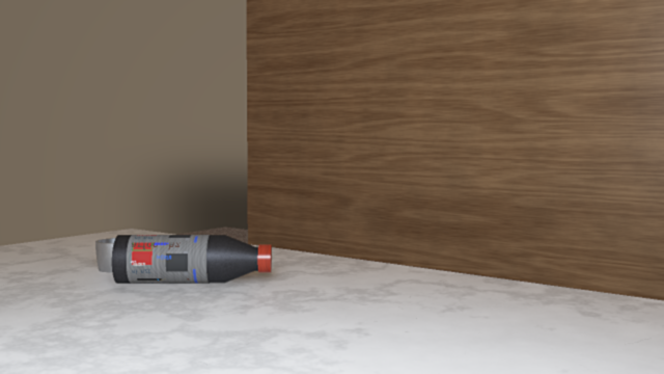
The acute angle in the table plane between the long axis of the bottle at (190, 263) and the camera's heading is 88 deg.
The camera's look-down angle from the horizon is 5 deg.
